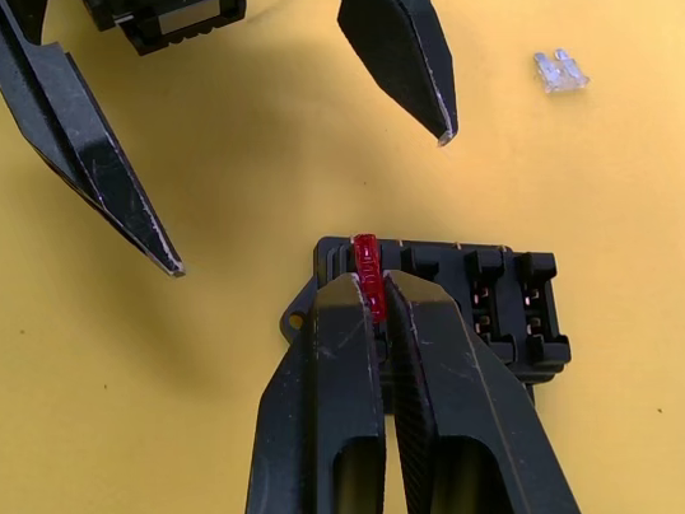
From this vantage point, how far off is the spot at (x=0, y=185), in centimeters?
13.6 cm
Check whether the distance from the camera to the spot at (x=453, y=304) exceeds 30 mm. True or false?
true
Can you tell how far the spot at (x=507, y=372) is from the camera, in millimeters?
69 mm
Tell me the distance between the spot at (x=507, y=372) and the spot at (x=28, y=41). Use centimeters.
11.3 cm
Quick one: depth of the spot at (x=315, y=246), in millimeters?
152 mm
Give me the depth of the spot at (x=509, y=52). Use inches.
7.7 in
